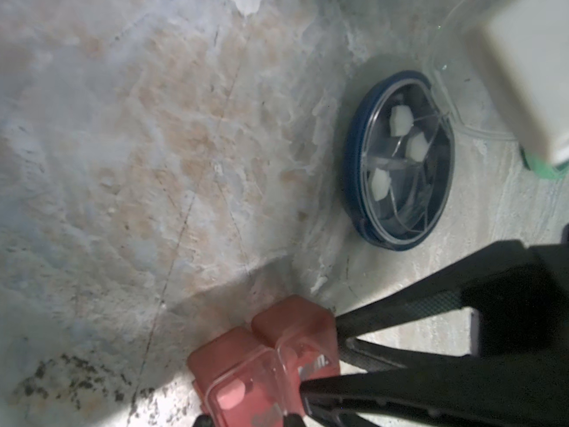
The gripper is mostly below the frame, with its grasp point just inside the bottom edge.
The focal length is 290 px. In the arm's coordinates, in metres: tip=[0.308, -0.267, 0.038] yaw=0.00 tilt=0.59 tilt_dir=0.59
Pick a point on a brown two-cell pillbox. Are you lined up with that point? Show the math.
Brown two-cell pillbox: at (242, 412)
Spot straight below the gripper: (235, 404)
Gap right in the image ≈ 0.003 m
Gap up in the image ≈ -0.004 m
Image right, in the arm's axes = (cos(yaw), sin(yaw)) = (cos(0.00), sin(0.00)) = (1.000, 0.000)
Image up, in the arm's axes = (-sin(yaw), cos(yaw)) = (0.000, 1.000)
Move = gap right × image right + gap up × image up = 0.003 × (1.000, 0.000) + (-0.004) × (0.000, 1.000) = (0.003, -0.004) m
Goal = tip + move = (0.308, -0.267) + (0.003, -0.004) = (0.311, -0.271) m
Distance to move = √(0.003² + (-0.004)²) = 0.005 m
Lined up (within 0.02 m)? 0.005 < 0.02, so yes
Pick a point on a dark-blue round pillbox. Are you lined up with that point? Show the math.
Dark-blue round pillbox: at (399, 160)
Spot straight below the gripper: (235, 404)
Gap right in the image ≈ 0.092 m
Gap up in the image ≈ 0.085 m
Image right, in the arm's axes = (cos(yaw), sin(yaw)) = (cos(0.00), sin(0.00)) = (1.000, 0.000)
Image up, in the arm's axes = (-sin(yaw), cos(yaw)) = (0.000, 1.000)
Move = gap right × image right + gap up × image up = 0.092 × (1.000, 0.000) + 0.085 × (0.000, 1.000) = (0.092, 0.085) m
Goal = tip + move = (0.308, -0.267) + (0.092, 0.085) = (0.400, -0.182) m
Distance to move = √(0.092² + 0.085²) = 0.125 m
Lined up (within 0.02 m)? 0.125 ≥ 0.02, so no
